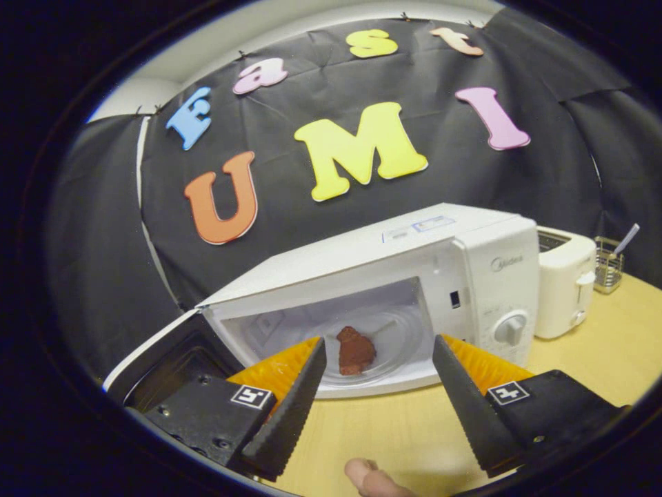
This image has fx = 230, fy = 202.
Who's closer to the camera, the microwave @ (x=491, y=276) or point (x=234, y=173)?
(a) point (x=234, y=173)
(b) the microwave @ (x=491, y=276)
(b) the microwave @ (x=491, y=276)
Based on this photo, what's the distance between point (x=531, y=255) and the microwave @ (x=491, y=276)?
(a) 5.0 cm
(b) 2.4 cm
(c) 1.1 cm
(a) 5.0 cm
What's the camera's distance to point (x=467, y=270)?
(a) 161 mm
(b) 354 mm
(a) 161 mm
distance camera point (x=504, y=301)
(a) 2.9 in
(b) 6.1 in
(b) 6.1 in
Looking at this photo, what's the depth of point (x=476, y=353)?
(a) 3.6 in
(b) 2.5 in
(a) 3.6 in
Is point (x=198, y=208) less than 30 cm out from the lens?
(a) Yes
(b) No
(b) No
